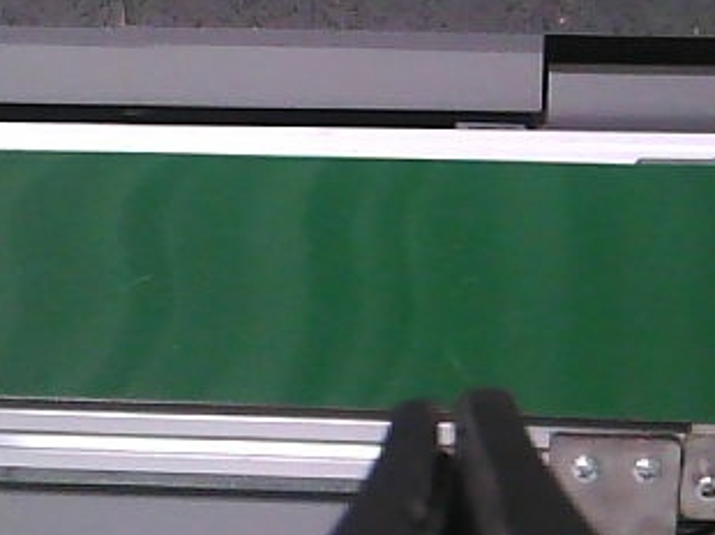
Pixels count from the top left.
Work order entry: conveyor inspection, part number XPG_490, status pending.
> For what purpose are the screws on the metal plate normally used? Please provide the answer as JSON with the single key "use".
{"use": "fastening parts together"}
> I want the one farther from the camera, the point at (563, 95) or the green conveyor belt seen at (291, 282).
point at (563, 95)
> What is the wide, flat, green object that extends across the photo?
It is a conveyor belt.
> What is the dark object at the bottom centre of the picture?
The gripper's fingers
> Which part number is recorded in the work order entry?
The recorded part number is XPG_490.
